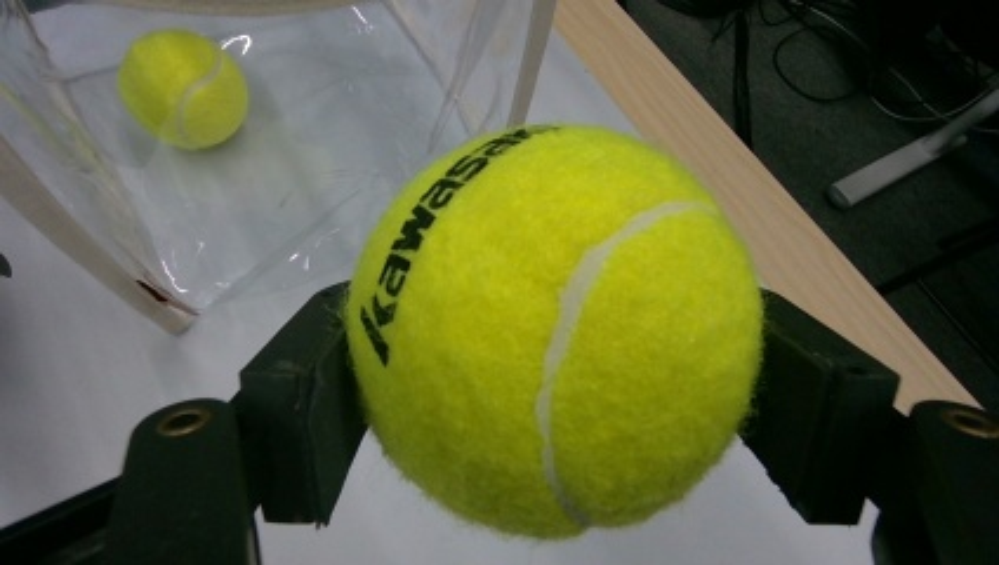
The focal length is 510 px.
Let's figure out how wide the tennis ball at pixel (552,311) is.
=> ~0.059 meters
